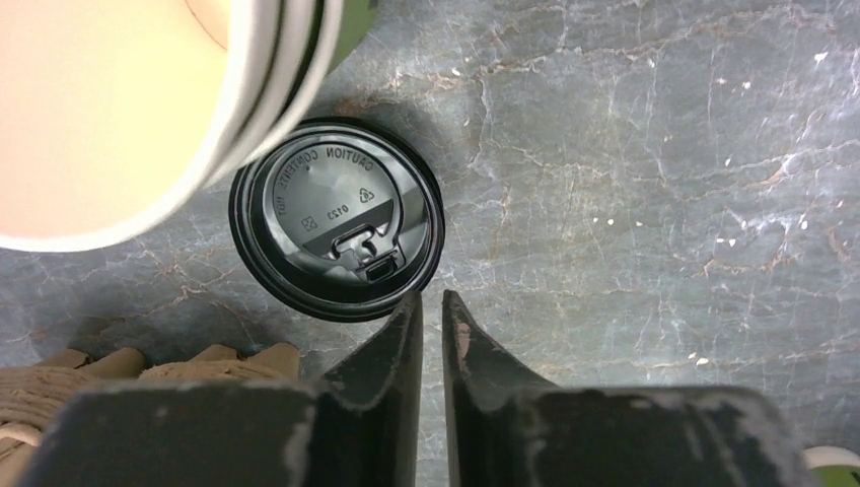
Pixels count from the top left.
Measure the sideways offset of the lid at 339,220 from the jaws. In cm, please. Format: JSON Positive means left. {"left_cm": 4.3}
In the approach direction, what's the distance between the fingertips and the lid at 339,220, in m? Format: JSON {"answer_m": 0.057}
